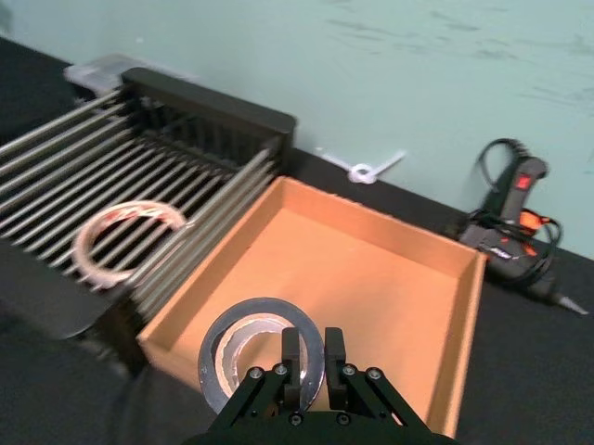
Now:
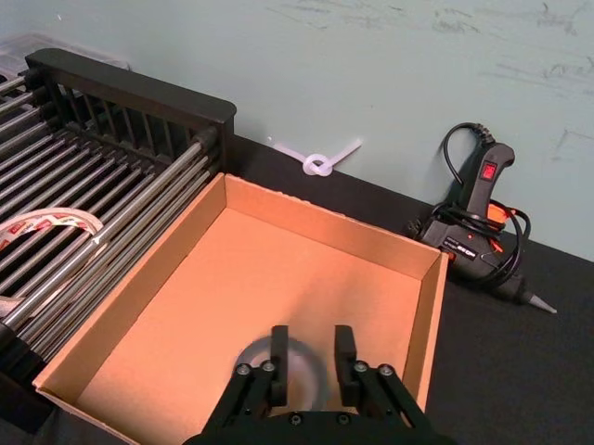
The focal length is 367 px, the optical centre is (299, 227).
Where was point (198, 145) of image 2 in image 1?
[265, 151]
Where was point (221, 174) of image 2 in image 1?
[281, 178]
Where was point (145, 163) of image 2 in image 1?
[212, 166]
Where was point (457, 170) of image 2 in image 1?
[493, 180]
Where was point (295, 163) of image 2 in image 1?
[341, 172]
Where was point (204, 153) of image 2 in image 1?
[270, 158]
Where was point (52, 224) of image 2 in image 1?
[138, 215]
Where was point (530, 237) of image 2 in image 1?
[561, 245]
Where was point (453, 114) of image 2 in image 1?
[490, 130]
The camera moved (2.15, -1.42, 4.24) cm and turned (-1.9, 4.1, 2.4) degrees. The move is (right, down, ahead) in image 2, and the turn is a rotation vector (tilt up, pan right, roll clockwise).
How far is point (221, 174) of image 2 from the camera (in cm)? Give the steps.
Match in image 1: (281, 178)
Lens distortion: small
Without the rotation = (281, 178) rotated by (1.9, -4.1, -2.4) degrees = (252, 167)
Disparity in x = 252 - 221 = 31 px
Pixels from centre = 252 - 299 = -47 px
Depth = (focal length * move right - pixels from centre * move ahead) / disparity = (367 * 2.15 - (-47) * 4.24) / 31 = (789.05 - (-199.28)) / 31 = 988.33 / 31 = 31.9 cm
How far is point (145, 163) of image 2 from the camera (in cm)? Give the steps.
Match in image 1: (212, 166)
Lens distortion: small
Without the rotation = (212, 166) rotated by (1.9, -4.1, -2.4) degrees = (180, 156)
Disparity in x = 180 - 145 = 35 px
Pixels from centre = 180 - 299 = -119 px
Depth = (focal length * move right - pixels from centre * move ahead) / disparity = (367 * 2.15 - (-119) * 4.24) / 35 = (789.05 - (-504.56)) / 35 = 1293.61 / 35 = 37.0 cm
